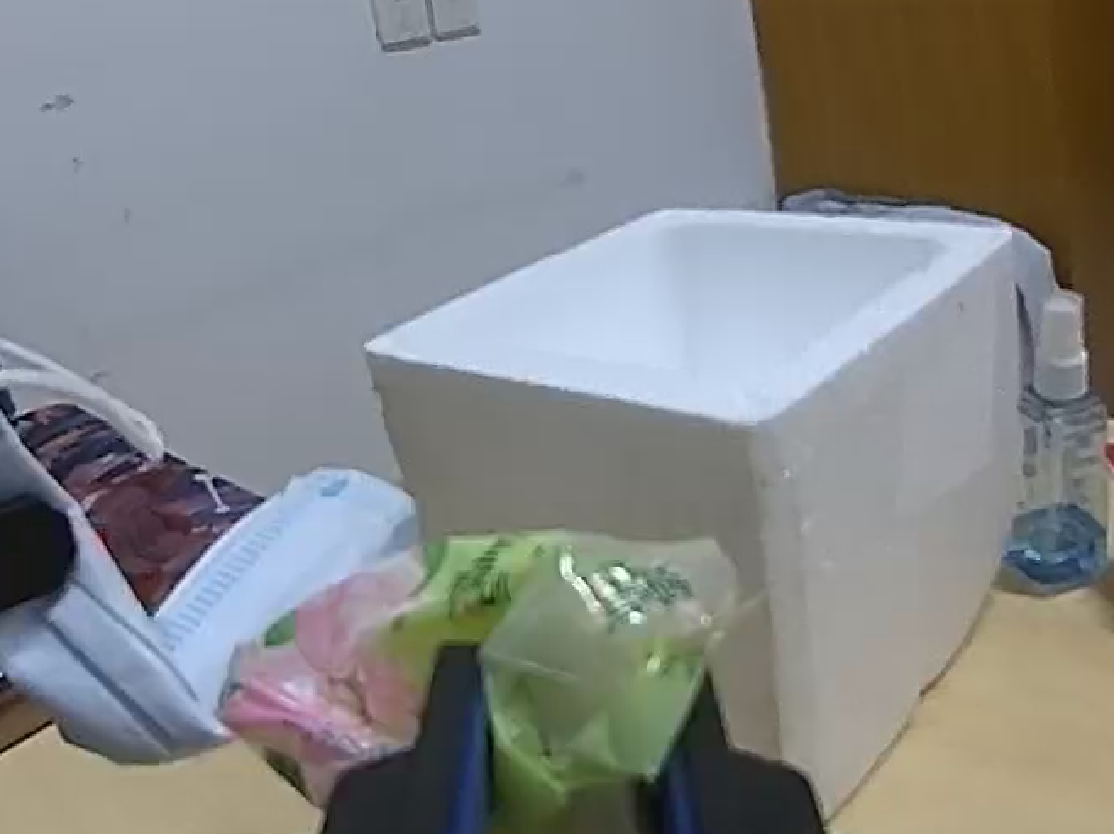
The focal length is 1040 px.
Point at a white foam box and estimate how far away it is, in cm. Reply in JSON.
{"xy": [767, 383], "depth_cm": 26.7}
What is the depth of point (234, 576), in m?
0.25
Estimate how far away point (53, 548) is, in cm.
17.7
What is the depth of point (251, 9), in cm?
112.8
